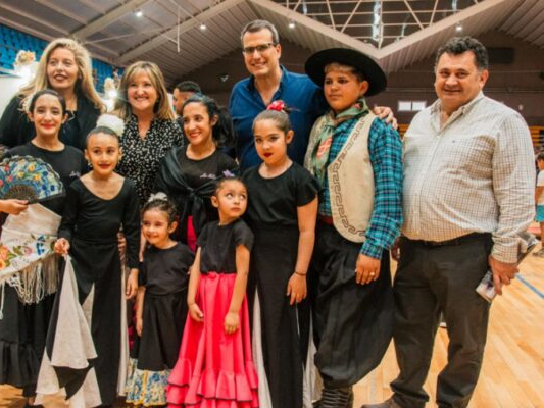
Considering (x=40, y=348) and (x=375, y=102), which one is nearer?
(x=40, y=348)

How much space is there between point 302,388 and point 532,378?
1.81 m

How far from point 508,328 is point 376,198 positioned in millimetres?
2867

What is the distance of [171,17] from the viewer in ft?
45.0

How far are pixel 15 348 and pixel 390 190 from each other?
1788 millimetres

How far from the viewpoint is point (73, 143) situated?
2533mm

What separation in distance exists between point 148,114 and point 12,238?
925mm

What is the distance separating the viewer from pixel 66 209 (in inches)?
88.9

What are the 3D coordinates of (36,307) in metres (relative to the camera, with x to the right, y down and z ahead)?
(-1.08, 0.48, 2.24)

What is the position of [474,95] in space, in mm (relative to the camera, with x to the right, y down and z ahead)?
(874, -470, 2152)

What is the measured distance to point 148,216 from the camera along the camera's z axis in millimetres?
2330

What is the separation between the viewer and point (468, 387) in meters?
2.22

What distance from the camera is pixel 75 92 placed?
8.52 feet

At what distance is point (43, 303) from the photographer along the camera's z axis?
7.45 ft

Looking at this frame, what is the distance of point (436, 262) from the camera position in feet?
7.08

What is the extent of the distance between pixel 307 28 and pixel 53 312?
1401 cm

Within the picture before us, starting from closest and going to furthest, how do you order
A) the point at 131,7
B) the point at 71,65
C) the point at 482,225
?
the point at 482,225 < the point at 71,65 < the point at 131,7

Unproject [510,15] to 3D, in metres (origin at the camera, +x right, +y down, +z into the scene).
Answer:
(7.57, -5.98, 15.81)

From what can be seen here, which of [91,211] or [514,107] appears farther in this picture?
[514,107]

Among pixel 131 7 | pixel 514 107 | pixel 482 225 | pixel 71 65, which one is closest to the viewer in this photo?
pixel 482 225

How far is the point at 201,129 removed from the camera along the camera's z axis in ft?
7.70

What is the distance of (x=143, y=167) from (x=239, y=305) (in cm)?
92

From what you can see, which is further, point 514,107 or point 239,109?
point 514,107
